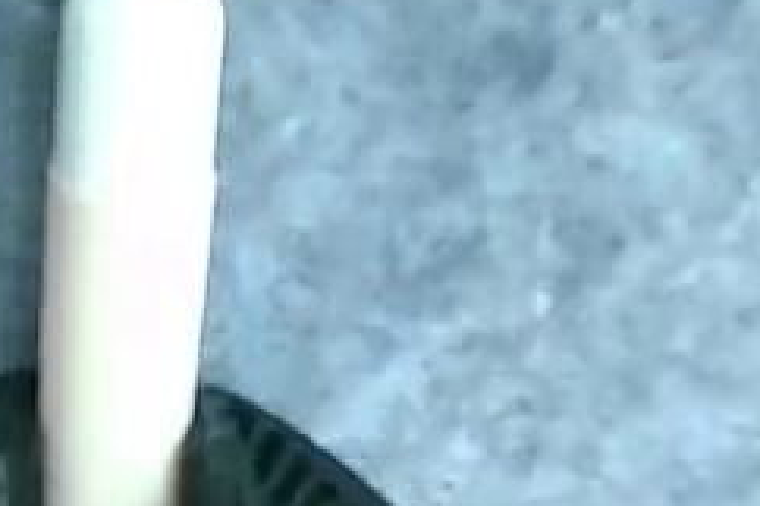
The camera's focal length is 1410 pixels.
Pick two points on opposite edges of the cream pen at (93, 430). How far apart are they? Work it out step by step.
True size: about 1.2 cm
Edges: (43, 427), (187, 436)
Size in the image = sqrt((187 - 43)^2 + (436 - 427)^2) = 144 px
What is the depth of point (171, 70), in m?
0.102
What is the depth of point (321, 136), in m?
0.107
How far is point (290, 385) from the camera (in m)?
0.117
